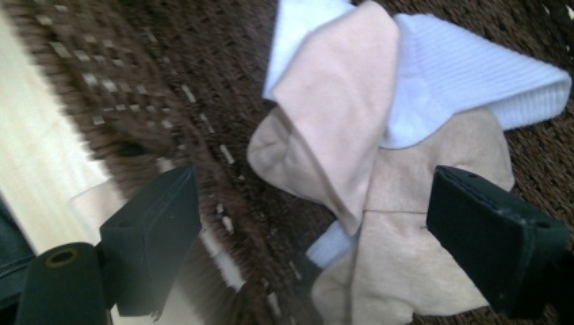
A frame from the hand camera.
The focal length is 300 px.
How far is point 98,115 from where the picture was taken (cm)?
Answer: Close to 11.5 cm.
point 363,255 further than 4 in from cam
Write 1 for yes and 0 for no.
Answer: 1
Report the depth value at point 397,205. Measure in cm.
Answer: 18.9 cm or so.
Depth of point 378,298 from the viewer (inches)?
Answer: The depth is 7.2 in.
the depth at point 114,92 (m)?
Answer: Roughly 0.133 m.
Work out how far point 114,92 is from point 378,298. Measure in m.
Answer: approx 0.185 m
